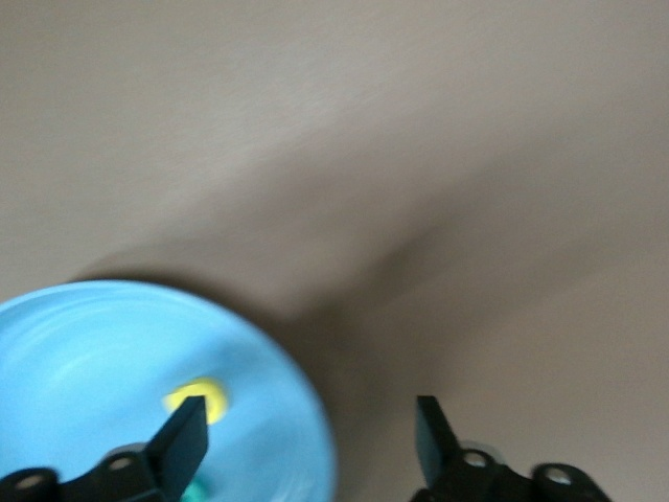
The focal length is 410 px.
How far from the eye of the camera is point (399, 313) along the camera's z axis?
0.685ft

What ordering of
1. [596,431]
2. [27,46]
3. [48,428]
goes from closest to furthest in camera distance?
[27,46] → [48,428] → [596,431]

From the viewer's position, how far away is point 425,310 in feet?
0.686

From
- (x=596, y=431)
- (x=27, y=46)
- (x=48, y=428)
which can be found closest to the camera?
(x=27, y=46)

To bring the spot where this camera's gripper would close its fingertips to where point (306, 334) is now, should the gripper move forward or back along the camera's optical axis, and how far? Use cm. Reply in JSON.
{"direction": "forward", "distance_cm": 4.4}

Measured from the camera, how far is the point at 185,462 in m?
0.130

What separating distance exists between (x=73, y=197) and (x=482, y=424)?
0.790 feet

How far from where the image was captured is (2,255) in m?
0.192

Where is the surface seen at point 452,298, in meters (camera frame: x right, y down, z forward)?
(0.059, 0.022, 0.209)

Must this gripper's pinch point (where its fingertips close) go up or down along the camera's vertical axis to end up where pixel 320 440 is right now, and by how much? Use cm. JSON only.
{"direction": "down", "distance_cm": 2.8}

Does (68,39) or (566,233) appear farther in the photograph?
(566,233)

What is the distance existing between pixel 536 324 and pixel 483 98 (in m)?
0.119

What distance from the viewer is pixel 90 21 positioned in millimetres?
173

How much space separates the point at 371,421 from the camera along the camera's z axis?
0.725ft

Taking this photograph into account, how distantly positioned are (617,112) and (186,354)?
24.1 cm

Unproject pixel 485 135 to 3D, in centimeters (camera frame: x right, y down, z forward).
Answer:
(7.0, -5.7, 19.2)

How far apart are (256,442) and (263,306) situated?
74 mm

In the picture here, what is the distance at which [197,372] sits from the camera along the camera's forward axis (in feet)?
0.669

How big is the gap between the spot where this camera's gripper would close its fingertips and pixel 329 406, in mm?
57

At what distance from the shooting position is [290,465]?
0.214 meters

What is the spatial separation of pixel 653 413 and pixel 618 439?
0.081ft

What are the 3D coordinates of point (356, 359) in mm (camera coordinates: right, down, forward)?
(10, 54, 213)

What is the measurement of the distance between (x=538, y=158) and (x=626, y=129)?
0.045 meters

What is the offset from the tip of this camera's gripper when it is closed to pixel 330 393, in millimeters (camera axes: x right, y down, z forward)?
(7, 11, 52)

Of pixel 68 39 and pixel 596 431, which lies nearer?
pixel 68 39

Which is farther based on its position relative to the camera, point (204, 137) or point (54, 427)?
point (54, 427)

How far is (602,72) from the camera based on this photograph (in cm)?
18.9
